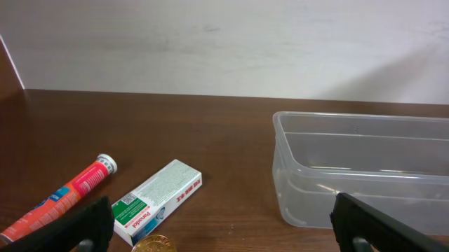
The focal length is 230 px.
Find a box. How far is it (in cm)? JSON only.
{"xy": [144, 207], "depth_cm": 26.7}
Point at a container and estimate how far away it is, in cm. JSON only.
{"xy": [373, 157], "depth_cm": 36.5}
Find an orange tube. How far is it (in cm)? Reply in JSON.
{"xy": [61, 200], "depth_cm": 27.6}
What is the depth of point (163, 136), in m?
0.451
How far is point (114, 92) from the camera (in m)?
0.633
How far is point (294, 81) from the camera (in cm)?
61.4
